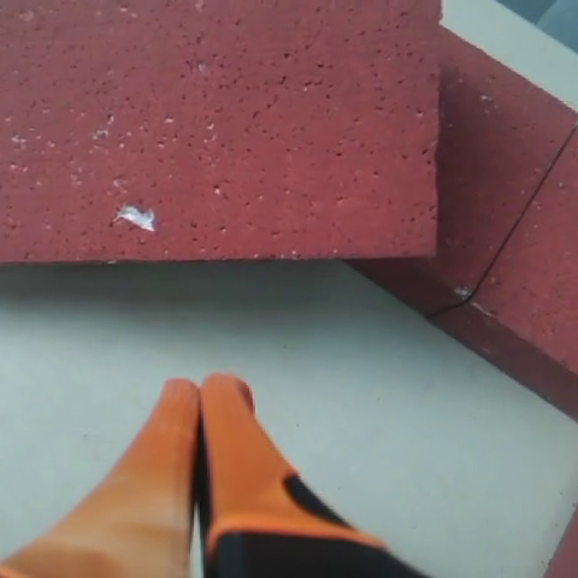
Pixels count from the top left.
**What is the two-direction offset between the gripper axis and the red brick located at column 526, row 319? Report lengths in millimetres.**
Right 148 mm / down 47 mm.

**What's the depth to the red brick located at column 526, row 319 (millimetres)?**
271 mm.

